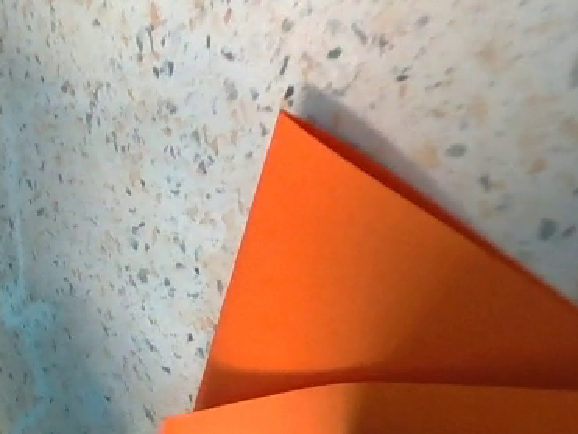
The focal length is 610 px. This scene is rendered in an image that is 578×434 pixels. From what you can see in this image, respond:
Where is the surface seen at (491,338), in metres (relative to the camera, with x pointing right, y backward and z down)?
(0.025, -0.072, 0.015)

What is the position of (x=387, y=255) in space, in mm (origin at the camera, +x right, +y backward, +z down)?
(13, -81, 5)

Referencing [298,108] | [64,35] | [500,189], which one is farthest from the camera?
[64,35]

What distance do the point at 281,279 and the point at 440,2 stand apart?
0.05 metres

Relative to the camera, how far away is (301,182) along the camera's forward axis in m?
0.09

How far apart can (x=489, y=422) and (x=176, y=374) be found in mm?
78

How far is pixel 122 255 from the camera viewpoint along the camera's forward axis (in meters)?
0.14

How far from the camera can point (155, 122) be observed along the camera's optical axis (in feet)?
0.40

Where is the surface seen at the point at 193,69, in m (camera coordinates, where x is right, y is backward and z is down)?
(-0.016, -0.110, -0.025)

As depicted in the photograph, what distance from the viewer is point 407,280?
7.9 centimetres

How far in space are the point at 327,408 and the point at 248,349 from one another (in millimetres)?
20

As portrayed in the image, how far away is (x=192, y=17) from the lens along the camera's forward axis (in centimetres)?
10.8

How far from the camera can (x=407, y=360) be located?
0.08 m

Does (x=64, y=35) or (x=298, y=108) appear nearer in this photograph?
(x=298, y=108)

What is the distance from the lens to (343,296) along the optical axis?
8.8 centimetres

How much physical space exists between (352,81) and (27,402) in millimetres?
170

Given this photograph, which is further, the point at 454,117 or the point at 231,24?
the point at 231,24

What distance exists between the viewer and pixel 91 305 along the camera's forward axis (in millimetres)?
155

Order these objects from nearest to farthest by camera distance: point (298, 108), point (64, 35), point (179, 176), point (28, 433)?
1. point (298, 108)
2. point (179, 176)
3. point (64, 35)
4. point (28, 433)

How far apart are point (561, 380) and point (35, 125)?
0.455 feet

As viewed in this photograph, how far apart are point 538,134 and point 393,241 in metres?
0.02

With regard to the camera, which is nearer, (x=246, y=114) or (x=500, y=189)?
(x=500, y=189)

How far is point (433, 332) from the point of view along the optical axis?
0.08 m
